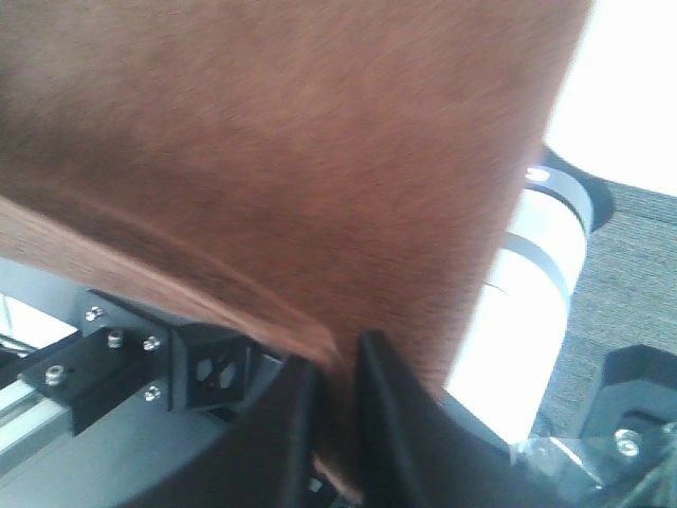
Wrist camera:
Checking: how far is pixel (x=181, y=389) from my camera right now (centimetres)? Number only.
33.7
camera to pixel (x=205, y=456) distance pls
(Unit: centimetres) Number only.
7.2
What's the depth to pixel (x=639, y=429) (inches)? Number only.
7.9
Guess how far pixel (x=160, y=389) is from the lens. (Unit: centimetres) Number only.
34.6
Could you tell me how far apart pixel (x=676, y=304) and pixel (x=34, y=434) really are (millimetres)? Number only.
1102
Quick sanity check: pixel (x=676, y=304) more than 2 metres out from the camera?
no
